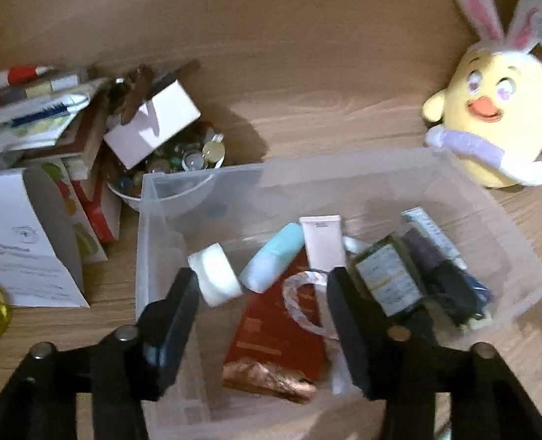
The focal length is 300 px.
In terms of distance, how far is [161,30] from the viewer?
214mm

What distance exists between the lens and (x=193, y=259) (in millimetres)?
196

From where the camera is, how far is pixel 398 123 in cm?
37.3

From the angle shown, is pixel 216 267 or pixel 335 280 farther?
pixel 216 267

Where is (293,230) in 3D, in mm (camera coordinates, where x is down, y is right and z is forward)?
(9, 18, 246)

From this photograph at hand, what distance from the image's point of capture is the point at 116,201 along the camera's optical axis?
0.806ft

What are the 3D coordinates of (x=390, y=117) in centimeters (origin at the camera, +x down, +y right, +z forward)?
(-13.4, 15.9, 36.2)

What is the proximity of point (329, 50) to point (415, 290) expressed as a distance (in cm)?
24.4

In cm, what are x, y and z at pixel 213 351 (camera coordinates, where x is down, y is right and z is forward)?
(9.1, -3.9, 19.2)

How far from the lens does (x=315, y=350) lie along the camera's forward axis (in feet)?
0.568

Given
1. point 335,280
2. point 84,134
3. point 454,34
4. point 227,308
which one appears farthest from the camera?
point 454,34

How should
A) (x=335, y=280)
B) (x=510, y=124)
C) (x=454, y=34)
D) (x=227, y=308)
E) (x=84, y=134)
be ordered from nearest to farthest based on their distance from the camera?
1. (x=335, y=280)
2. (x=84, y=134)
3. (x=227, y=308)
4. (x=510, y=124)
5. (x=454, y=34)

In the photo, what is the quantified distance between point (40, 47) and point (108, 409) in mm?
288

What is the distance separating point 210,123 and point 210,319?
0.569 feet

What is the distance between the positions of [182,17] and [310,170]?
0.174 meters

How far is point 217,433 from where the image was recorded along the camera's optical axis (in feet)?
0.320

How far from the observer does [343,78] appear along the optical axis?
0.304 m

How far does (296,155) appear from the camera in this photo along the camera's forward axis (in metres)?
0.360

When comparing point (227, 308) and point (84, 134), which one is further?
point (227, 308)

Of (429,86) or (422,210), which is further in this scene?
(429,86)

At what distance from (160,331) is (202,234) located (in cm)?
17.0

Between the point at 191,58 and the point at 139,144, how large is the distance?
0.101 metres

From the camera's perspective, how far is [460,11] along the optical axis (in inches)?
10.21
